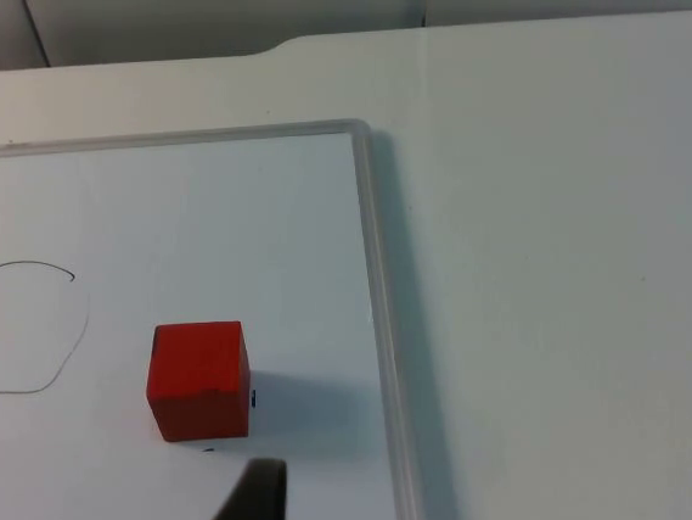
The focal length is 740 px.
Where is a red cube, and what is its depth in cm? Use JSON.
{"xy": [198, 368], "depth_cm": 40.4}
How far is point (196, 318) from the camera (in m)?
0.497
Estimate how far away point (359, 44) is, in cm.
72.8
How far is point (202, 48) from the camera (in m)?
0.797
